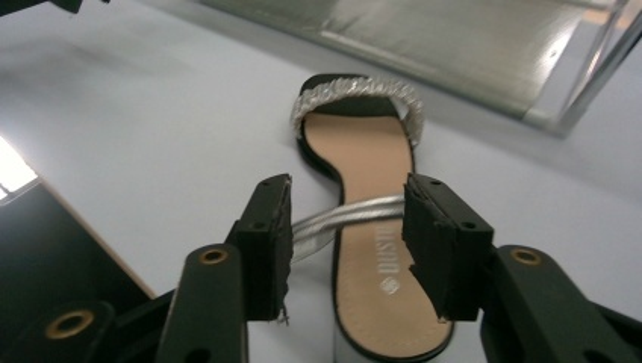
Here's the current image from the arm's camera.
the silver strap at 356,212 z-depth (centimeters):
18.1
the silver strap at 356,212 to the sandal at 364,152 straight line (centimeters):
6.7
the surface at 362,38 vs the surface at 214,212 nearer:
surface at 214,212
